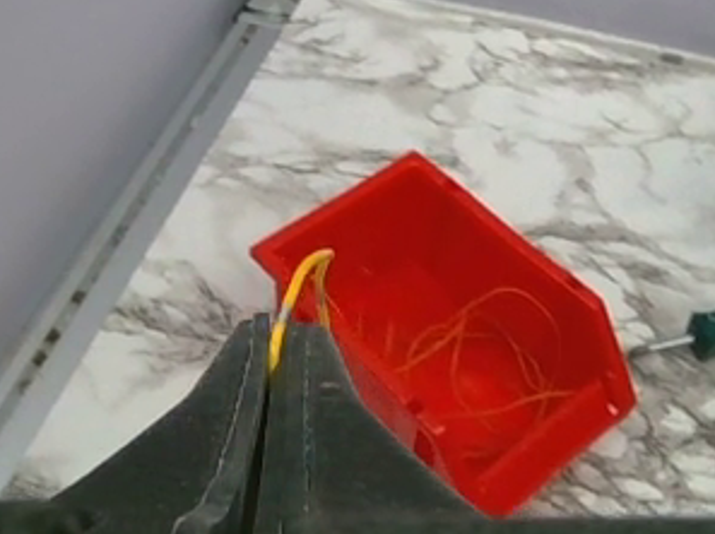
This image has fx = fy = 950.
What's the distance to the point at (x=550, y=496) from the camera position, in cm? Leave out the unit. 50.1
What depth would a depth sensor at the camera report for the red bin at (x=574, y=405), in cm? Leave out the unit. 48.5
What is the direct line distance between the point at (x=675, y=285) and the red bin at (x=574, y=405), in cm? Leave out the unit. 15.2
